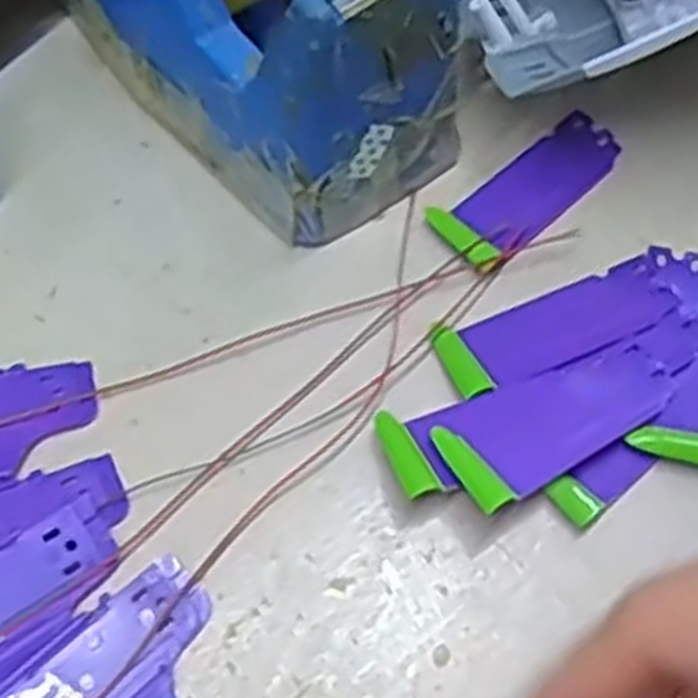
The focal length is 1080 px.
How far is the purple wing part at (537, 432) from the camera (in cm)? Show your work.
Edge pixels: (451, 473), (661, 367)
Actual span ≈ 7.2 cm
Apparent span = sqrt((661 - 451)^2 + (473 - 367)^2) = 235 px
Depth = focal length * actual span / apparent span = 1080 * 7.2 / 235 = 33.1 cm
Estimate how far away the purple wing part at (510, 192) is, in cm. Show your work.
Edge pixels: (446, 244), (613, 135)
Actual span ≈ 6.9 cm
Apparent span = sqrt((613 - 446)^2 + (244 - 135)^2) = 199 px
Depth = focal length * actual span / apparent span = 1080 * 6.9 / 199 = 37.4 cm
